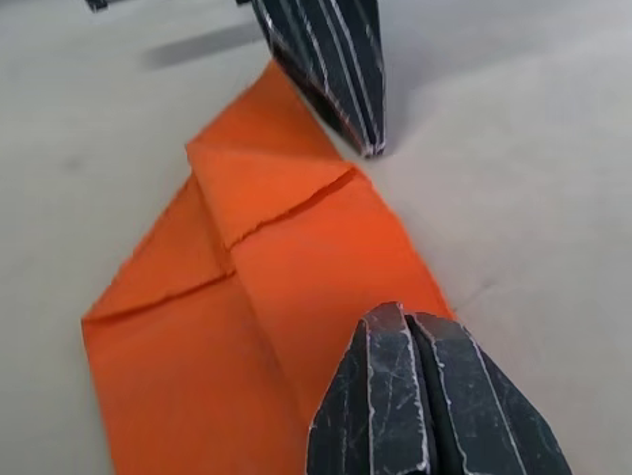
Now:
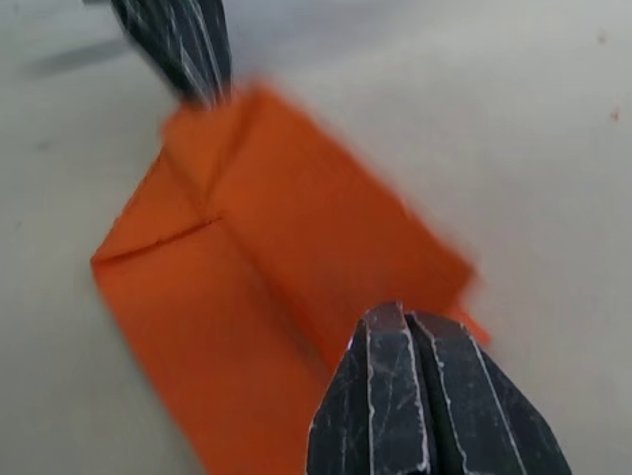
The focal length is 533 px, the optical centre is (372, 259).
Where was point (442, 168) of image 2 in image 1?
[538, 187]
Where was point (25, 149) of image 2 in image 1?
[68, 156]
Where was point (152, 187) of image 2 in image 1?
[184, 205]
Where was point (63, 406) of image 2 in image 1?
out of view
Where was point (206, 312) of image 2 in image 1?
[214, 372]
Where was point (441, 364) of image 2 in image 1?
on the gripper
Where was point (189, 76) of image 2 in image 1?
moved
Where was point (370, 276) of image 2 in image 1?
hidden
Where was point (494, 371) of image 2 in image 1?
on the gripper
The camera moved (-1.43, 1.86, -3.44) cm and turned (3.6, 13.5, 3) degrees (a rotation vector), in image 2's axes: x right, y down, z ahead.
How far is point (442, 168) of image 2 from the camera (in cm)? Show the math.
Same point in image 1: (538, 187)
Lens distortion: small
With the camera's turn undone = (538, 187) rotated by (-3.6, -13.5, -3) degrees = (404, 218)
Shift in y = 218 - 168 = 50 px
Pixels from centre = 218 - 259 = -41 px
Depth = (focal length * move down - pixels from centre * move ahead) / shift = (533 * 1.86 - (-41) * (-3.44)) / 50 = (991.38 - 141.04) / 50 = 850.34 / 50 = 17.0 cm
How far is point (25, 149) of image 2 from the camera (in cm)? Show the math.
Same point in image 1: (68, 156)
Lens distortion: small
With the camera's turn undone = (68, 156) rotated by (-3.6, -13.5, -3) degrees = (-129, 197)
Shift in x = -129 - 25 = -154 px
Pixels from centre = -129 - 372 = -501 px
Depth = (focal length * move right - pixels from centre * move ahead) / shift = (533 * (-1.43) - (-501) * (-3.44)) / (-154) = (-762.19 - 1723.44) / (-154) = -2485.63 / (-154) = 16.1 cm
